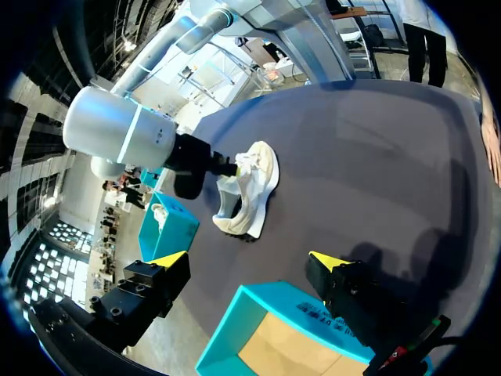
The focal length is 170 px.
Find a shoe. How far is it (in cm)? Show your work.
Position in the image: (256, 180)
Opposite edges: (219, 178), (269, 195)
Size in pixels = sqrt((269 - 219)**2 + (195 - 178)**2) = 53 px
Actual size ~ 13.7 cm
Depth = focal length * actual size / size in pixels = 170 * 13.7 / 53 = 43.9 cm
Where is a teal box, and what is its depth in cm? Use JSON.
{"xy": [157, 244], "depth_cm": 52.5}
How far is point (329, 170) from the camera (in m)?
0.360
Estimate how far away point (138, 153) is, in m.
0.199
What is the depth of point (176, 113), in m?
5.455
